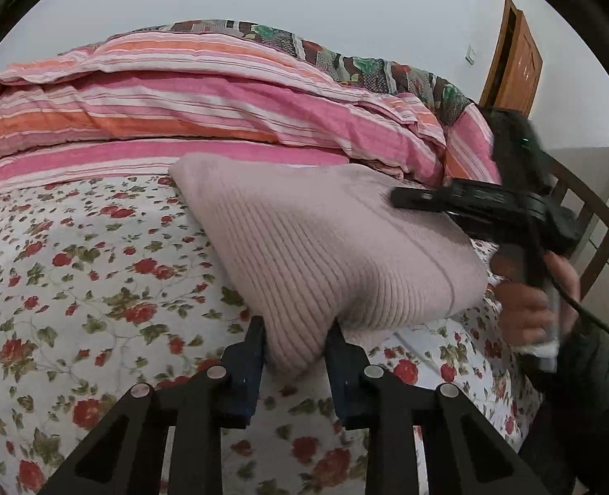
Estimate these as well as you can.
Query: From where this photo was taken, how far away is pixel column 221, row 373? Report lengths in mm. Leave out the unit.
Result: 74
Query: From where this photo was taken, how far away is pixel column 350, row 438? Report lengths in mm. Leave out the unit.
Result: 103
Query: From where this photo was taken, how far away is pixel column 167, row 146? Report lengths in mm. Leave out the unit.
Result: 333
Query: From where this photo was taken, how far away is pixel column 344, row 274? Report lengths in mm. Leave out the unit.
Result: 123
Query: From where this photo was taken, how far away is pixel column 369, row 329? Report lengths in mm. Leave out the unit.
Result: 135
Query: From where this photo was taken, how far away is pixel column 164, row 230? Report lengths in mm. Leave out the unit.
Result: 203
